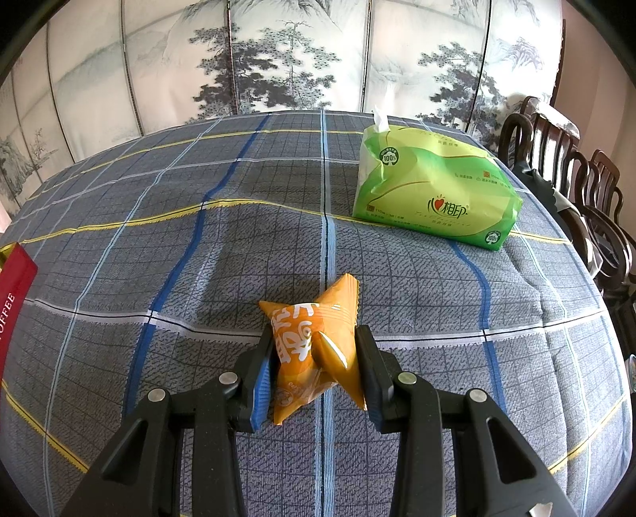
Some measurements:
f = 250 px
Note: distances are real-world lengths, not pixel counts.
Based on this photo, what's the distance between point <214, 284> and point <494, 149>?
approximately 132.0 cm
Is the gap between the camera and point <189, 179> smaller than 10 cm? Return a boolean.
false
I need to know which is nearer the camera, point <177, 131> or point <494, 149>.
point <177, 131>
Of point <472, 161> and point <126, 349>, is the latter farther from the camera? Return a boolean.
false
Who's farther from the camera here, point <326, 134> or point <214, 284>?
point <326, 134>
